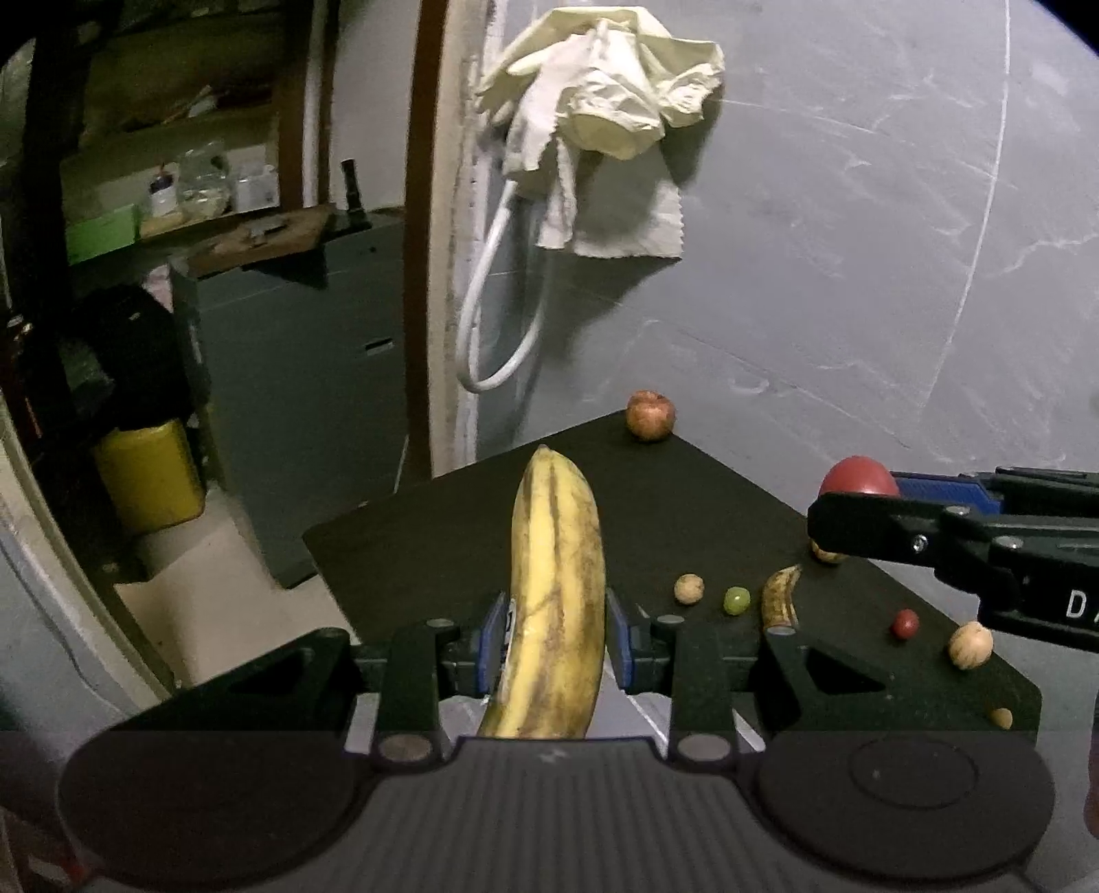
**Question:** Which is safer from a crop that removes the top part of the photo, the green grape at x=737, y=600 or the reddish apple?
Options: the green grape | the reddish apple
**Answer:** the green grape

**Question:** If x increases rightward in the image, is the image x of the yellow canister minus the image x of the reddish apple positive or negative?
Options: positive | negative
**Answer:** negative

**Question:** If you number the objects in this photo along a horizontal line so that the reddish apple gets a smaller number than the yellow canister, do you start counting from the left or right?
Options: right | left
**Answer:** right

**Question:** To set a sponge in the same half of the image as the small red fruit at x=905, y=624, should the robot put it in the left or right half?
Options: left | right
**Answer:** right

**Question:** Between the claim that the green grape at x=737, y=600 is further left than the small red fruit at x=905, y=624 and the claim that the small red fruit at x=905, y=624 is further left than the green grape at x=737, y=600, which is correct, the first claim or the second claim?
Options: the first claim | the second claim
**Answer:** the first claim

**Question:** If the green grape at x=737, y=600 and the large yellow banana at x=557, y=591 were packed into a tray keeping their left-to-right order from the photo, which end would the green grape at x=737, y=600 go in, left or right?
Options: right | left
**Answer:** right

